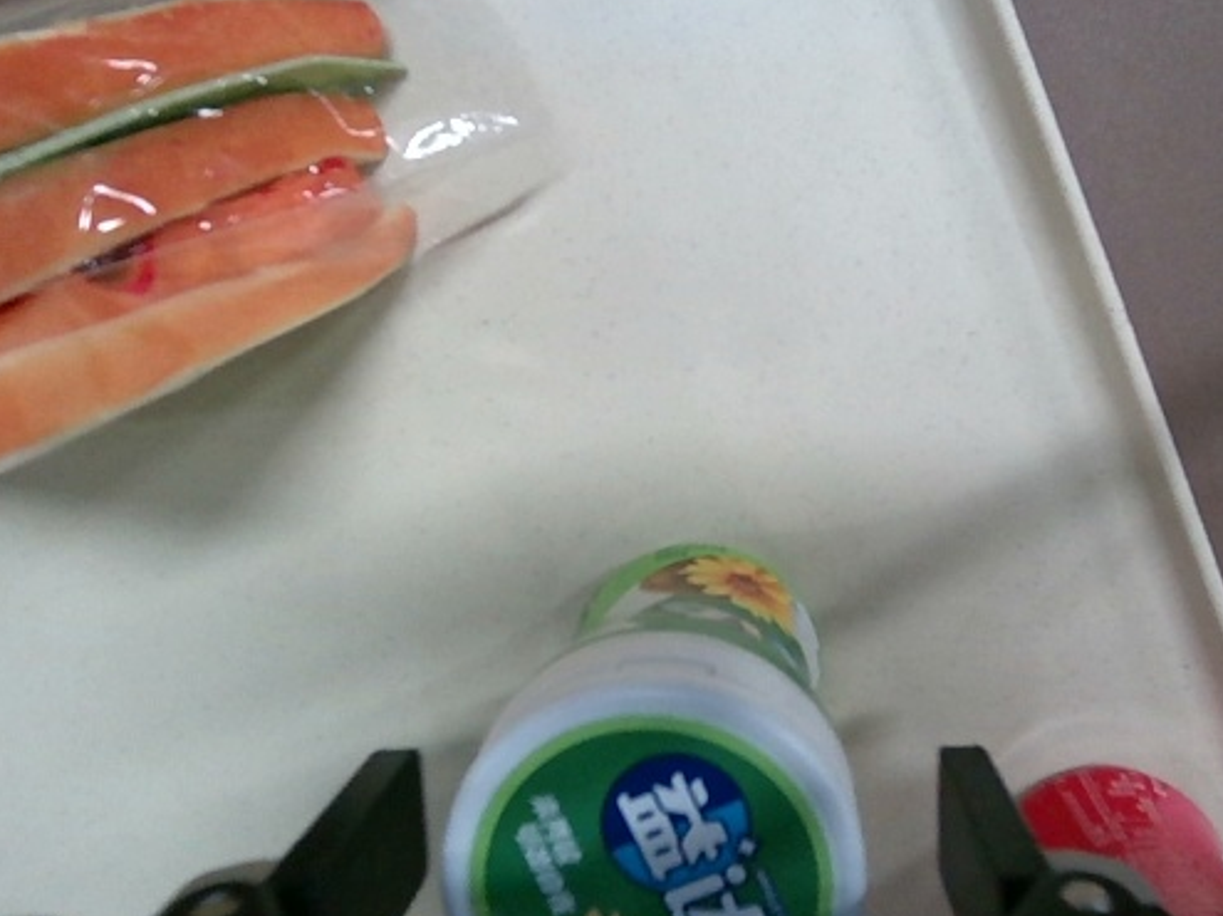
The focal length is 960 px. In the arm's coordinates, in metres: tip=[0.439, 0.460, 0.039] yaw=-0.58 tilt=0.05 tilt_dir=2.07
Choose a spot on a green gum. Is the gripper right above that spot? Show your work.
Green gum: at (667, 835)
Where the gripper would land: (688, 764)
Offset right in the picture ≈ 0.001 m
Offset up in the picture ≈ 0.007 m (measured in the arm's xy plane; from this camera angle, the point appears below the landing spot)
Picture right, in the arm's axes = (cos(yaw), sin(yaw)) = (cos(-0.58), sin(-0.58)) = (0.836, -0.548)
Picture up, in the arm's axes = (-sin(yaw), cos(yaw)) = (0.548, 0.836)
Move = offset right × picture right + offset up × picture up = 0.001 × (0.836, -0.548) + 0.007 × (0.548, 0.836) = (0.005, 0.005) m
New position = tip + move = (0.439, 0.460) + (0.005, 0.005) = (0.444, 0.465) m
Distance to move = √(0.005² + 0.005²) = 0.007 m
Lined up (within 0.02 m)? 0.007 < 0.02, so yes
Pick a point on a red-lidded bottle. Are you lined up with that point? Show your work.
Red-lidded bottle: at (1132, 835)
Where the gripper would land: (688, 764)
Offset right in the picture ≈ 0.083 m
Offset up in the picture ≈ -0.030 m
Picture right, in the arm's axes = (cos(yaw), sin(yaw)) = (cos(-0.58), sin(-0.58)) = (0.836, -0.548)
Picture up, in the arm's axes = (-sin(yaw), cos(yaw)) = (0.548, 0.836)
Move = offset right × picture right + offset up × picture up = 0.083 × (0.836, -0.548) + (-0.030) × (0.548, 0.836) = (0.053, -0.071) m
New position = tip + move = (0.439, 0.460) + (0.053, -0.071) = (0.492, 0.389) m
Distance to move = √(0.053² + (-0.071)²) = 0.089 m
Lined up (within 0.02 m)? 0.089 ≥ 0.02, so no
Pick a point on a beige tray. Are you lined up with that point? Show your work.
Beige tray: at (763, 288)
Where the gripper would land: (688, 764)
Offset right in the picture ≈ 0.012 m
Offset up in the picture ≈ 0.078 m
Picture right, in the arm's axes = (cos(yaw), sin(yaw)) = (cos(-0.58), sin(-0.58)) = (0.836, -0.548)
Picture up, in the arm's axes = (-sin(yaw), cos(yaw)) = (0.548, 0.836)
Move = offset right × picture right + offset up × picture up = 0.012 × (0.836, -0.548) + 0.078 × (0.548, 0.836) = (0.053, 0.059) m
New position = tip + move = (0.439, 0.460) + (0.053, 0.059) = (0.492, 0.519) m
Distance to move = √(0.053² + 0.059²) = 0.079 m
Lined up (within 0.02 m)? 0.079 ≥ 0.02, so no
